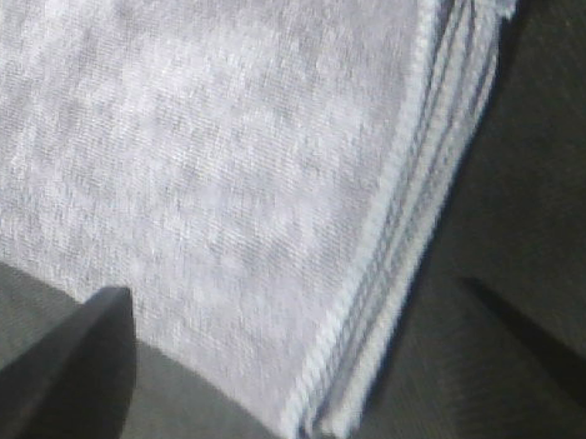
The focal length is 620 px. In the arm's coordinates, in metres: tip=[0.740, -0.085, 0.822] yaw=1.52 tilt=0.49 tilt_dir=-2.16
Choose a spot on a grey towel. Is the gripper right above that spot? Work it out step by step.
Grey towel: pixel (239, 78)
Spot straight below the gripper: (365, 258)
Gap right in the image: about -0.041 m
Gap up in the image: about 0.049 m
Image right, in the arm's axes = (cos(yaw), sin(yaw)) = (cos(1.52), sin(1.52)) = (0.051, 0.999)
Image up, in the arm's axes = (-sin(yaw), cos(yaw)) = (-0.999, 0.051)
Move = gap right * image right + gap up * image up = -0.041 * (0.051, 0.999) + 0.049 * (-0.999, 0.051) = (-0.051, -0.038) m
Goal = tip + move = (0.740, -0.085) + (-0.051, -0.038) = (0.689, -0.123) m
Length of the move = sqrt((-0.051)^2 + (-0.038)^2) = 0.064 m
Lined up (within 0.02 m)? 0.064 >= 0.02, so no
